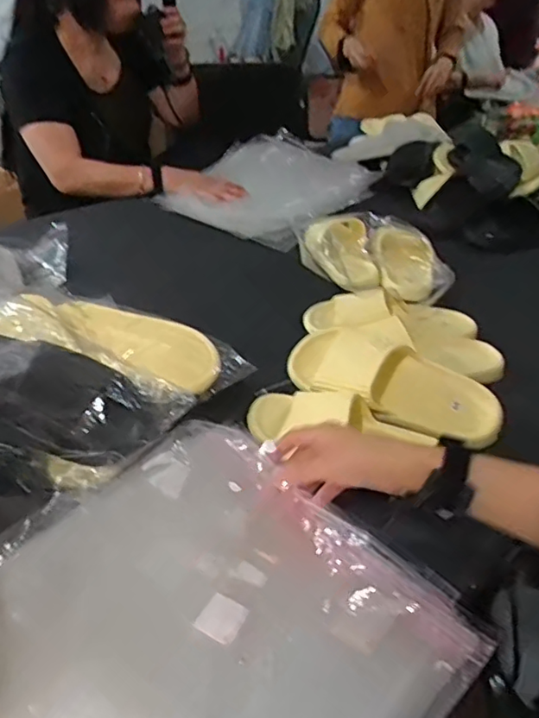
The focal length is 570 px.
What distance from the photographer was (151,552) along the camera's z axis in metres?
0.501

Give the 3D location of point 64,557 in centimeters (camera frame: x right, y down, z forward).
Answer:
(-17.3, 16.8, 48.0)

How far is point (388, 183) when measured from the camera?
136.9 centimetres

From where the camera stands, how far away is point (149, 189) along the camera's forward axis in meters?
1.246

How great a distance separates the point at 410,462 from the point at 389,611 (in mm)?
118

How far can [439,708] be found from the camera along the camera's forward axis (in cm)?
41.6

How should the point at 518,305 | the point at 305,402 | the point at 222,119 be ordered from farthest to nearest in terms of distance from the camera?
the point at 222,119, the point at 518,305, the point at 305,402

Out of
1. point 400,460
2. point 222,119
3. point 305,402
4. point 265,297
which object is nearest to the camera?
point 400,460

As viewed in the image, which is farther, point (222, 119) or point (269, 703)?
point (222, 119)

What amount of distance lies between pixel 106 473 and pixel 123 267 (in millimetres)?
632

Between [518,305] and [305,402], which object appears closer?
[305,402]

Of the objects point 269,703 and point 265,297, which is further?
point 265,297

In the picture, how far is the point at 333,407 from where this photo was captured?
27.49 inches

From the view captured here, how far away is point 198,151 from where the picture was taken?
1.583 meters

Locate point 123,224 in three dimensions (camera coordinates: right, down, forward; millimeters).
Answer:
(-278, -257, 1066)

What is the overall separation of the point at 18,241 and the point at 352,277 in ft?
1.939

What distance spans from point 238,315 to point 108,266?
27.6cm

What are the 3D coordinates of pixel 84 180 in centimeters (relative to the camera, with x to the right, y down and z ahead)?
(-41.1, -39.6, 123.2)

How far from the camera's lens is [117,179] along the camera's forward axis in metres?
1.234

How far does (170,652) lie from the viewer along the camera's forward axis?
0.436 m

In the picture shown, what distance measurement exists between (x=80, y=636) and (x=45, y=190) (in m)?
1.202

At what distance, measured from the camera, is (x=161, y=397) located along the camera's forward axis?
2.014 feet

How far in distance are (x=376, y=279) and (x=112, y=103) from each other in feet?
2.833
